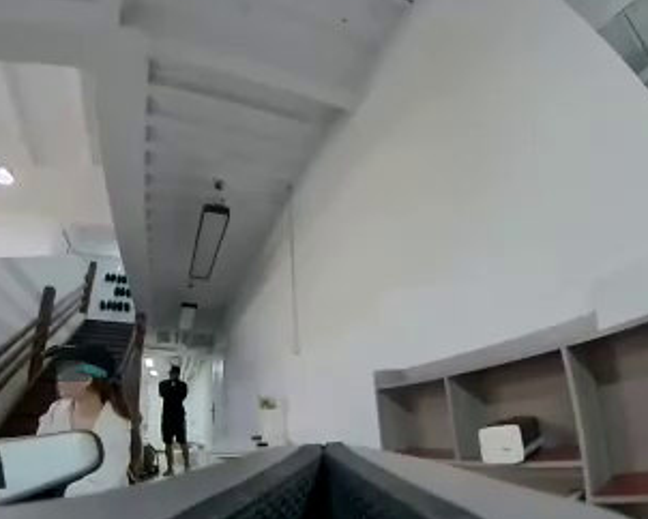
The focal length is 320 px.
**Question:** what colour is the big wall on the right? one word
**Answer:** White

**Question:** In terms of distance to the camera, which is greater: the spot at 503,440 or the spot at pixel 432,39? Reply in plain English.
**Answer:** Of the pair the spot at 503,440 and the spot at pixel 432,39, the one farther out is the spot at pixel 432,39.

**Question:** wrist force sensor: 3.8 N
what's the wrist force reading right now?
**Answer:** 3.8 N

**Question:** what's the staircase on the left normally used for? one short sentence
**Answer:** It's used for walking up and down between floors.

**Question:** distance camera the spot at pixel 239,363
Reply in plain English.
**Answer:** The z-distance from the camera to the spot at pixel 239,363 is 353.8cm.

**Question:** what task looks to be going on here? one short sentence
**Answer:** No clear task is visible; the gripper is just facing a room with two people and some shelves.

